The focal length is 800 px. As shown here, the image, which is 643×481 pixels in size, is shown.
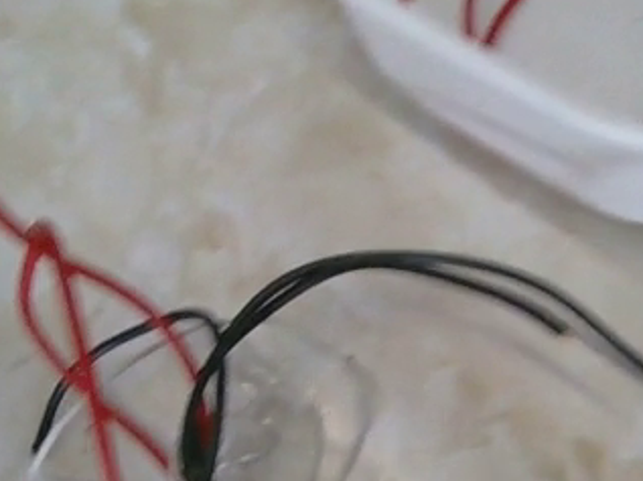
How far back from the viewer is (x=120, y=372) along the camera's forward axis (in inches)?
9.69

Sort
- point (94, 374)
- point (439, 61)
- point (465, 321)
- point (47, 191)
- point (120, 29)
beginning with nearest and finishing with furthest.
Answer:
point (439, 61) → point (465, 321) → point (94, 374) → point (47, 191) → point (120, 29)

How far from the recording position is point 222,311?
0.25 meters

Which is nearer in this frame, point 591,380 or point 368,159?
point 591,380

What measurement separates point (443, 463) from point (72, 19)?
8.15 inches

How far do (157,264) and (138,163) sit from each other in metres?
0.04

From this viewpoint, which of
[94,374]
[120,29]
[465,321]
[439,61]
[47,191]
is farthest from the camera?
[120,29]

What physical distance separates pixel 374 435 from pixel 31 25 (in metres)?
0.20

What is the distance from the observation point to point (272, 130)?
0.877ft

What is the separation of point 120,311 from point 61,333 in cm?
2.0

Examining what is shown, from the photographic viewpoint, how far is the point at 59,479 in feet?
0.78

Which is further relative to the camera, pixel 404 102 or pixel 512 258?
pixel 404 102

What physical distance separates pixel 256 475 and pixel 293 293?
5.3cm

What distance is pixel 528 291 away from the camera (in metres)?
0.22

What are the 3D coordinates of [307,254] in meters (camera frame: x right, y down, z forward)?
(-0.004, 0.005, 0.246)

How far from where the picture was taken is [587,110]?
16.4 centimetres

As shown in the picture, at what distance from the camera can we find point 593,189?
0.20 meters

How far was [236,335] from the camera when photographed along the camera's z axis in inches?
8.85

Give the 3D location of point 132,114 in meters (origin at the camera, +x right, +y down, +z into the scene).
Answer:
(-0.061, -0.041, 0.285)

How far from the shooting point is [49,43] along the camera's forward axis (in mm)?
307

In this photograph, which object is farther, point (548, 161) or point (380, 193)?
point (380, 193)

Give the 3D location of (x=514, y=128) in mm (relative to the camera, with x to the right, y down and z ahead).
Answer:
(48, -27, 197)

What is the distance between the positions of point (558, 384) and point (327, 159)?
101 mm
